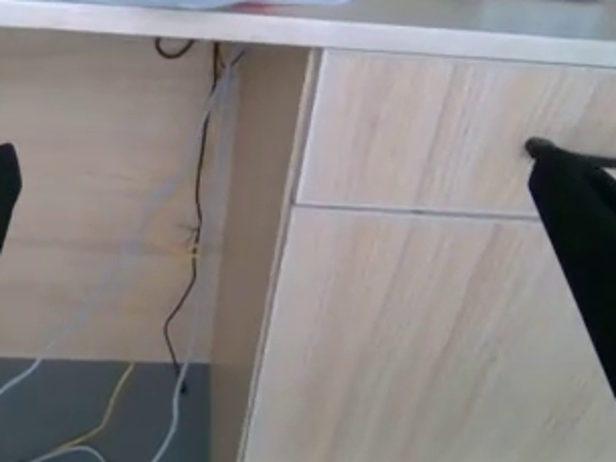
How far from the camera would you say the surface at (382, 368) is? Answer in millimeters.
The depth is 654 millimeters.
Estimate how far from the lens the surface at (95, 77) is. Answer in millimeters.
Roughly 905 millimeters from the viewpoint.
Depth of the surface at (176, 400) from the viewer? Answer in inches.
Close to 48.6 inches.
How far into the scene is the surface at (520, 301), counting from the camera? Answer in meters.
I'd say 0.618 meters.
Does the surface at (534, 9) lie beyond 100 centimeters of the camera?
No.
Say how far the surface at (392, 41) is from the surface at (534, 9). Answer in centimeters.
Around 13.0 centimeters, point to point.
